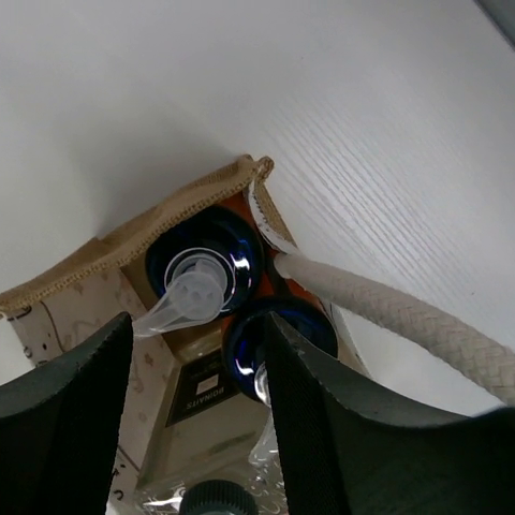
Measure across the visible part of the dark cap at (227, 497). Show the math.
Actual span ≈ 3.1 cm
Edges: (182, 497), (253, 497)
Span in pixels = 253 - 182 = 71 px
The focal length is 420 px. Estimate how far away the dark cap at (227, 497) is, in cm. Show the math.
Distance from the camera = focal length × actual span / span in pixels = 420 × 3.1 / 71 = 18.3 cm
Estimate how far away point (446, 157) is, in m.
0.302
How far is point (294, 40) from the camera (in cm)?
29.2
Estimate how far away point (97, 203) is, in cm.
32.6
